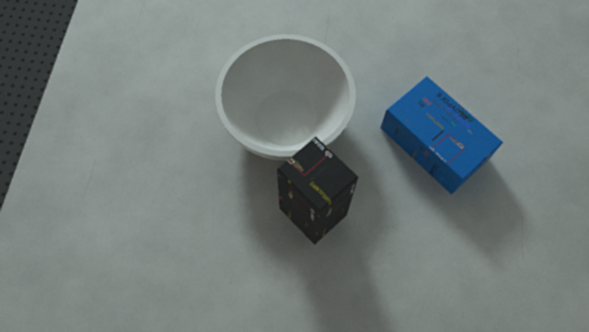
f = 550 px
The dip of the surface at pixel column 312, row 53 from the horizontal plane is 75 deg.
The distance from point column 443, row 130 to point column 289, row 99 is 12.5 cm.
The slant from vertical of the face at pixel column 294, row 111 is 90 deg.
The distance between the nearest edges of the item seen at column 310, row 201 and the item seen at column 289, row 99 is 0.4 cm.
